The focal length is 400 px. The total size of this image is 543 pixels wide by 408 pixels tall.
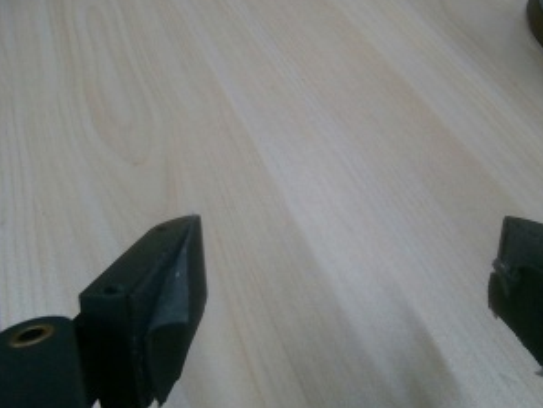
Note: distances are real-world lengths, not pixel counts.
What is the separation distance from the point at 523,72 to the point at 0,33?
278 millimetres

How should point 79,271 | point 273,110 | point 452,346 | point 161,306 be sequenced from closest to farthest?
point 161,306, point 452,346, point 79,271, point 273,110

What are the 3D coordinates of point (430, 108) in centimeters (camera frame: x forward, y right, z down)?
(17.8, 7.4, -4.4)

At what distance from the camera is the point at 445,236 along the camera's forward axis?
14.5cm

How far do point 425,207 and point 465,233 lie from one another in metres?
0.018

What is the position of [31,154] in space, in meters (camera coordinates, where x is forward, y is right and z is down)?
(0.187, -0.105, -0.022)

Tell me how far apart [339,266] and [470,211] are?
5.7 cm

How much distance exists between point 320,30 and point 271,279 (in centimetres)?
14.3

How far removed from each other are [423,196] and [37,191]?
159 millimetres

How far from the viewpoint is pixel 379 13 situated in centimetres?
21.8

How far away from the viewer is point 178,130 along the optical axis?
0.186 metres

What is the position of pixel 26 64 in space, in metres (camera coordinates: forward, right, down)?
(0.220, -0.126, -0.072)

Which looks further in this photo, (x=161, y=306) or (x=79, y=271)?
(x=79, y=271)

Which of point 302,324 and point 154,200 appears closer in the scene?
point 302,324

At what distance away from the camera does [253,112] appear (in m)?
0.188

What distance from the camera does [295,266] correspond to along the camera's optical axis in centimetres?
14.5

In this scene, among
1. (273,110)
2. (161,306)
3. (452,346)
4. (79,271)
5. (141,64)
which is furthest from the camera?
(141,64)

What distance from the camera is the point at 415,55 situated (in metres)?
0.198

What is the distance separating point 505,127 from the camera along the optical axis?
6.64 inches

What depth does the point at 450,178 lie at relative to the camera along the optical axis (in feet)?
0.518

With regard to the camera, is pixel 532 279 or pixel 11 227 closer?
pixel 532 279

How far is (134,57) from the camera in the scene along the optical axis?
0.216 meters

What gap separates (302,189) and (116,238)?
0.075 meters
